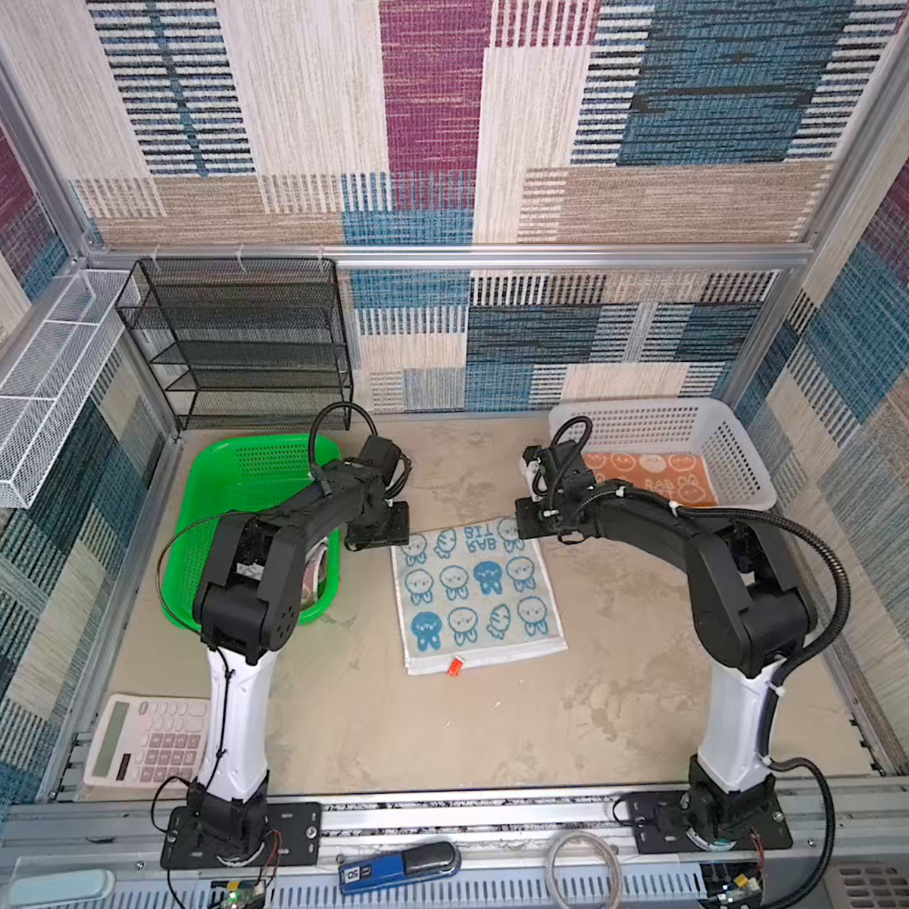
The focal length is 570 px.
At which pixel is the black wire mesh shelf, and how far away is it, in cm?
(238, 342), 111.6 cm
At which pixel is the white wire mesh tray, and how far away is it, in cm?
(7, 452), 71.9 cm
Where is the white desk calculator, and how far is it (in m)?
(139, 741), 0.809 m
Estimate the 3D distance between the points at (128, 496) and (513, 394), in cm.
80.0
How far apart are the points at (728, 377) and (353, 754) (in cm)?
101.8
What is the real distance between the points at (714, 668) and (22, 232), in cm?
105.7
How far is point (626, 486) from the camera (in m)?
0.735
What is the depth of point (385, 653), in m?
0.907
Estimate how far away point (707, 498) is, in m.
1.048
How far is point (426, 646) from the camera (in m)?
0.905
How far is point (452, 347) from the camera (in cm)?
114.1
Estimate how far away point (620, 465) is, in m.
1.115
